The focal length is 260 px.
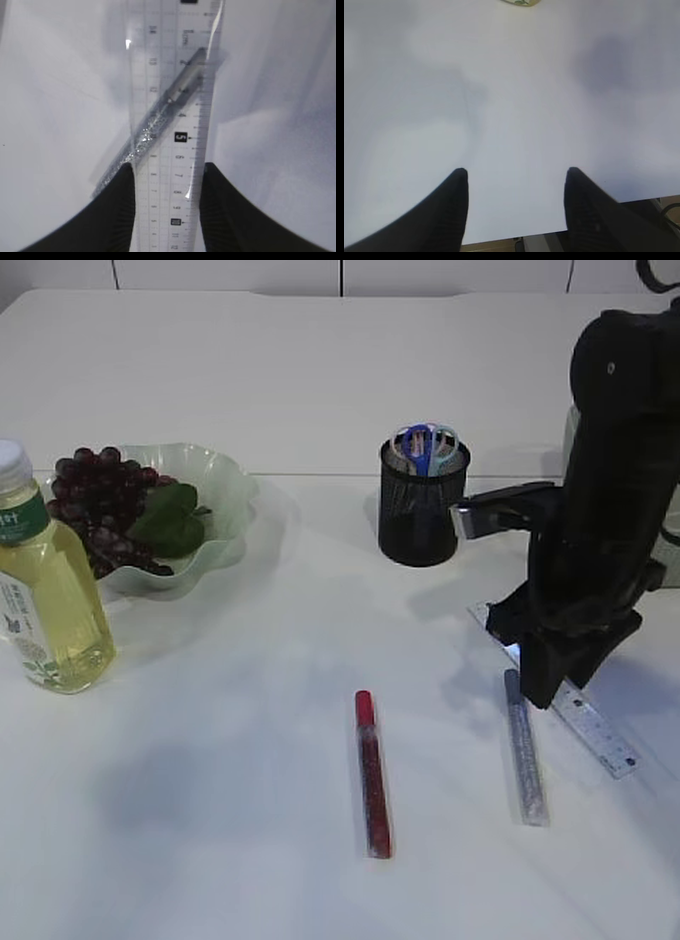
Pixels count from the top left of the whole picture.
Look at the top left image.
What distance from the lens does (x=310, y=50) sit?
13.1 centimetres

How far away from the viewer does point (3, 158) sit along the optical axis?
0.193m

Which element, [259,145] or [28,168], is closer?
[259,145]

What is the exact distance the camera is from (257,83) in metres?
0.142

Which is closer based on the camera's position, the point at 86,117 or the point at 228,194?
the point at 228,194

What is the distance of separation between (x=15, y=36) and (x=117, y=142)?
0.087m

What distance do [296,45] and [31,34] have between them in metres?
0.143

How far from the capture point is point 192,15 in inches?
3.47

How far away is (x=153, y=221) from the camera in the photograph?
0.137m

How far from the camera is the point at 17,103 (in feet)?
0.558

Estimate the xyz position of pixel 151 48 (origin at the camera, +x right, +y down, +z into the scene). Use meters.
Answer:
(-0.006, -0.025, 0.095)

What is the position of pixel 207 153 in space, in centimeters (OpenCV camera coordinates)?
(2.5, 2.5, 16.7)

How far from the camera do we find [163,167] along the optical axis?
0.117 meters

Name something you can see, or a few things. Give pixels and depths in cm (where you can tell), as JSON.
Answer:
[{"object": "silver glue pen", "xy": [158, 118], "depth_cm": 10.7}, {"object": "clear ruler", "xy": [173, 105]}]

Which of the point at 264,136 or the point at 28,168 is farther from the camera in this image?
the point at 28,168

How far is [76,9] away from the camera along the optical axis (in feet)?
0.453

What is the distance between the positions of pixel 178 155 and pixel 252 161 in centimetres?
7.2

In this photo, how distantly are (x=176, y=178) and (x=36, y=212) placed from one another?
157 millimetres
